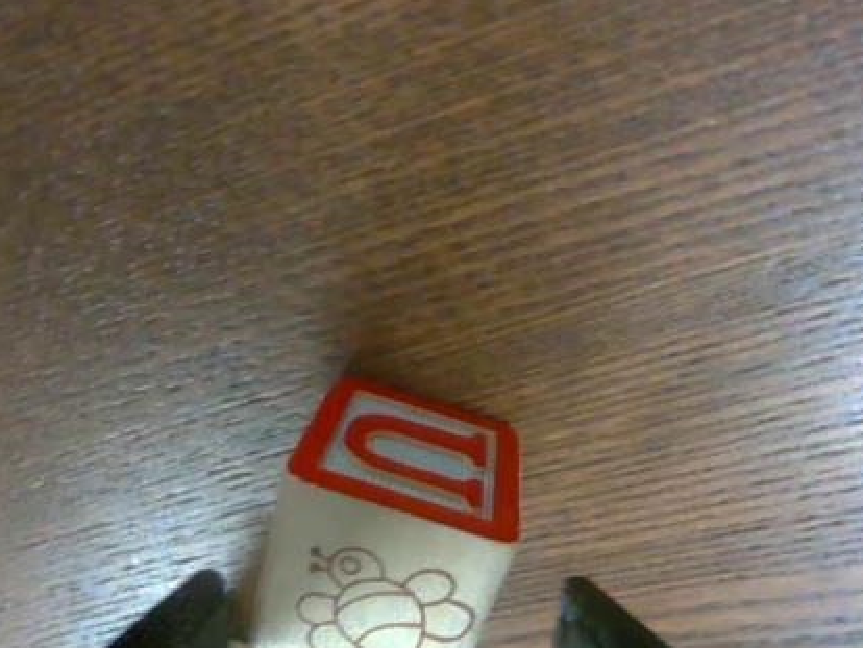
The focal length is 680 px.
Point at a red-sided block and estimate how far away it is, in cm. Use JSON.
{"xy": [392, 551], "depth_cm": 8.2}
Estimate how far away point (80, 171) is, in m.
0.102
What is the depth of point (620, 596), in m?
0.117
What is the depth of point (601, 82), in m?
0.087
